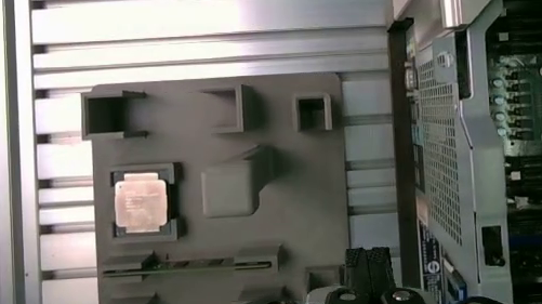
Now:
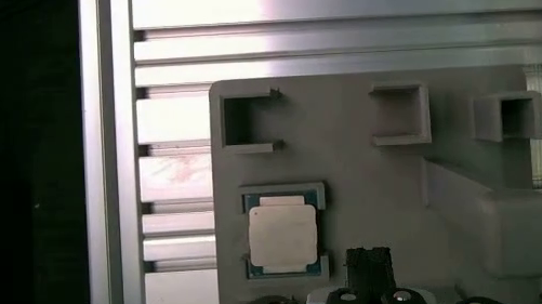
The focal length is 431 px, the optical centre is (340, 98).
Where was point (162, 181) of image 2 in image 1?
[57, 162]
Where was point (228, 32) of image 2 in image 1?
[109, 46]
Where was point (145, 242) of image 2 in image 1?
[41, 211]
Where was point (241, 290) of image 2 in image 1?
[111, 246]
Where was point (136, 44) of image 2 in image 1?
[36, 56]
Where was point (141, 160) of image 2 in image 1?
[39, 147]
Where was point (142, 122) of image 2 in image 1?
[39, 117]
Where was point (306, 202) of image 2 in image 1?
[159, 178]
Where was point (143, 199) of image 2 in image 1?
[40, 177]
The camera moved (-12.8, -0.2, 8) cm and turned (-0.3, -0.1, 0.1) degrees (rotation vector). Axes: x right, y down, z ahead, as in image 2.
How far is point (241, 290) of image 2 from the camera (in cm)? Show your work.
Match in image 1: (111, 246)
Lens distortion: small
Corrected for the turn = (111, 246) rotated by (0.3, 0.1, -0.1) degrees = (113, 244)
Shift in x = 113 - 241 = -128 px
Pixels from centre = 113 - 340 = -227 px
Depth = (focal length × move right - pixels from centre × move ahead) / shift = (431 × (-12.8) - (-227) × 8) / (-128) = (-5516.8 - (-1816)) / (-128) = -3700.8 / (-128) = 28.9 cm
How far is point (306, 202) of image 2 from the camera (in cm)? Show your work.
Match in image 1: (159, 178)
Lens distortion: small
Corrected for the turn = (159, 178) rotated by (0.3, 0.1, -0.1) degrees = (160, 176)
Shift in x = 160 - 306 = -146 px
Pixels from centre = 160 - 340 = -180 px
Depth = (focal length × move right - pixels from centre × move ahead) / shift = (431 × (-12.8) - (-180) × 8) / (-146) = (-5516.8 - (-1440)) / (-146) = -4076.8 / (-146) = 27.9 cm
